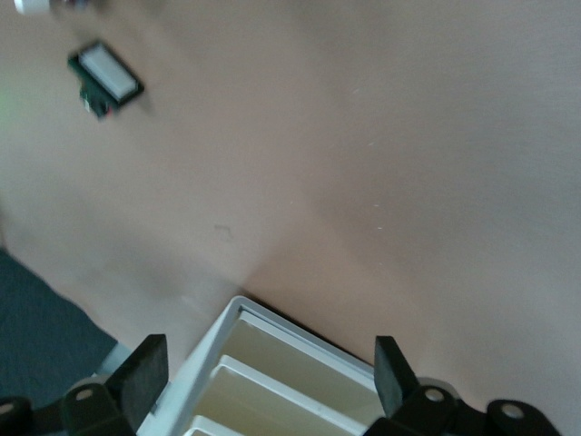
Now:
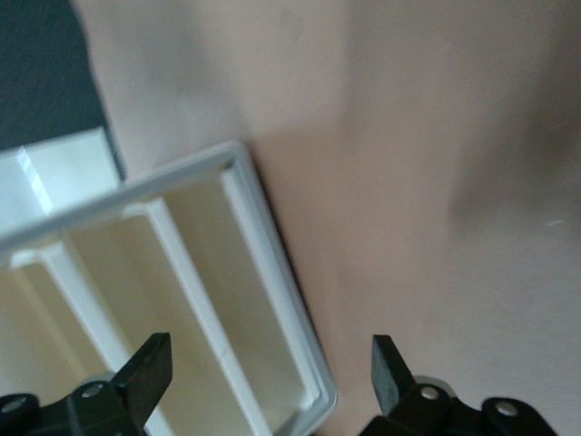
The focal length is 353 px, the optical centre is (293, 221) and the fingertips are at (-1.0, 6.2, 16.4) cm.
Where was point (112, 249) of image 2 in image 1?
[219, 401]
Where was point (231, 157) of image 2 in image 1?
[238, 305]
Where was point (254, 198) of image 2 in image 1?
[266, 315]
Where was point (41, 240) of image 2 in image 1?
[187, 421]
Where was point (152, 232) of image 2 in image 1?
[232, 374]
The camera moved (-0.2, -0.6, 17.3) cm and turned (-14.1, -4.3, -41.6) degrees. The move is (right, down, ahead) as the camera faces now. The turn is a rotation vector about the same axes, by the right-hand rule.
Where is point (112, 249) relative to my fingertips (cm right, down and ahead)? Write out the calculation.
In image 1: (219, 401)
Lens distortion: small
With the camera's turn undone = (219, 401) rotated by (14.1, 4.3, 41.6) degrees = (185, 231)
Shift in x = 185 − 112 = 73 px
Pixels from centre = 185 − 293 = -108 px
Depth = (focal length × move right − pixels from centre × move ahead) ÷ shift = (353 × (-0.2) − (-108) × 17.3) ÷ 73 = (-70.6 − (-1868.4)) ÷ 73 = 1797.8 ÷ 73 = 24.6 cm
Right of the camera = (x − centre x) × depth ÷ focal length = (112 − 293) × 24.6 ÷ 353 = -12.6 cm
Down from the camera = (y − centre y) × depth ÷ focal length = (249 − 221) × 24.6 ÷ 353 = 2.0 cm
From the fingertips = (right, down, depth) − fingertips = (-12.6, 2.0, 24.6) − (-1.0, 6.2, 16.4) = (-11.6, -4.2, 8.2) cm
Is that point where the fingertips would close? no
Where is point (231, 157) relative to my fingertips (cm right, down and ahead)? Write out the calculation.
In image 1: (238, 305)
Lens distortion: small
With the camera's turn undone = (238, 305) rotated by (14.1, 4.3, 41.6) degrees = (253, 177)
Shift in x = 253 − 231 = 22 px
Pixels from centre = 253 − 293 = -40 px
Depth = (focal length × move right − pixels from centre × move ahead) ÷ shift = (353 × (-0.2) − (-40) × 17.3) ÷ 22 = (-70.6 − (-692)) ÷ 22 = 621.4 ÷ 22 = 28.2 cm
Right of the camera = (x − centre x) × depth ÷ focal length = (231 − 293) × 28.2 ÷ 353 = -5.0 cm
Down from the camera = (y − centre y) × depth ÷ focal length = (157 − 221) × 28.2 ÷ 353 = -5.1 cm
From the fingertips = (right, down, depth) − fingertips = (-5.0, -5.1, 28.2) − (-1.0, 6.2, 16.4) = (-4.0, -11.3, 11.8) cm
Is that point where the fingertips would close? no
